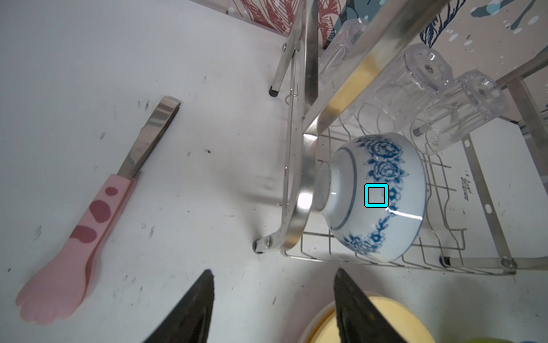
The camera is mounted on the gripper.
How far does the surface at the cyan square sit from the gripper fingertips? 3.9 in
